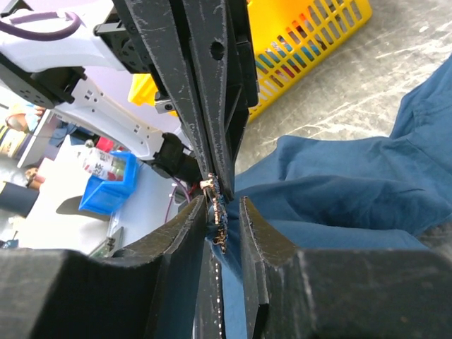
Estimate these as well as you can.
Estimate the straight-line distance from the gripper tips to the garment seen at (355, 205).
About 175 mm straight-line.
